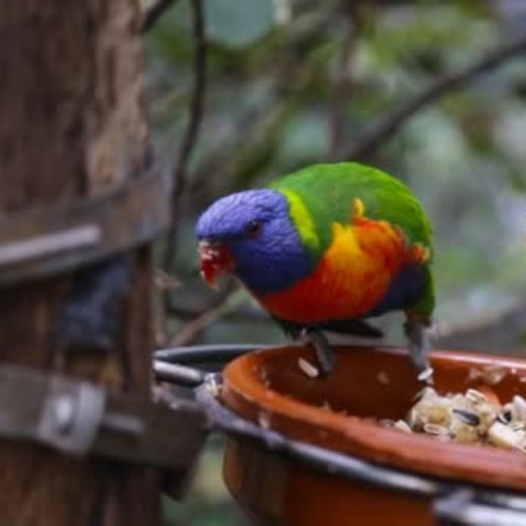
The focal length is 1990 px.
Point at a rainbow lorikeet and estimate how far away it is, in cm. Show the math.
Location: (326, 253)
Edges: (197, 222), (431, 280)
Size in pixels = sqrt((431 - 197)^2 + (280 - 222)^2) = 241 px
Real size: about 11.8 cm
Depth = focal length * real size / size in pixels = 1990 * 11.8 / 241 = 97.4 cm
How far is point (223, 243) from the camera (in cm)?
93.1
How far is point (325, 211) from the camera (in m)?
0.97
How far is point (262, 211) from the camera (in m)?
0.94
